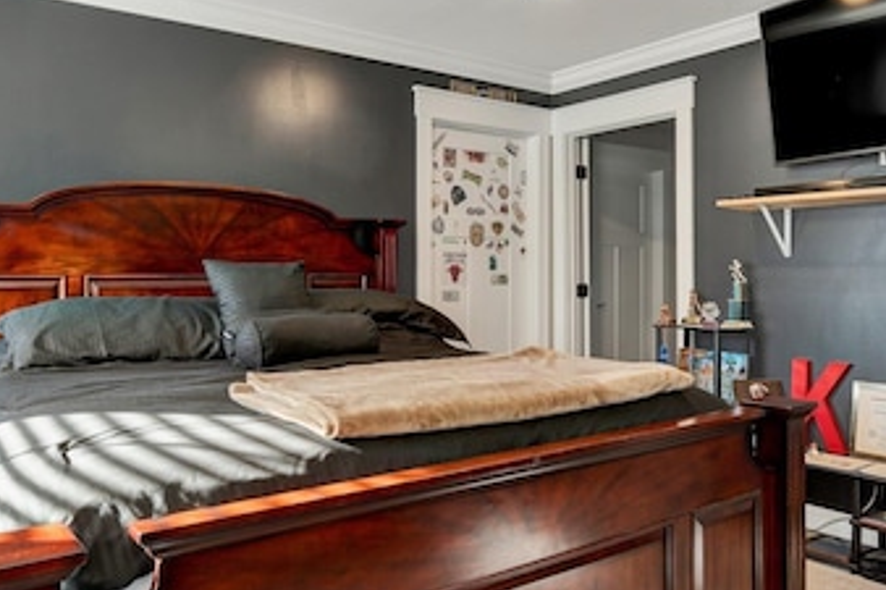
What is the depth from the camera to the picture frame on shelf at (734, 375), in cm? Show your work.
Edge pixels: (735, 351), (732, 401)
True size parallel to the image plane ≈ 25.1 cm
Size in the image = sqrt((735 - 732)^2 + (401 - 351)^2) = 50 px
Focal length ≈ 780 px
Distance = focal length * true size / size in the image = 780 * 25.1 / 50 = 391.6 cm
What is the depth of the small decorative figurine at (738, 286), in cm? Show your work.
Edge pixels: (738, 259), (738, 321)
True size parallel to the image plane ≈ 30.0 cm
Size in the image = 321 - 259 = 62 px
Distance = focal length * true size / size in the image = 780 * 30.0 / 62 = 377.4 cm
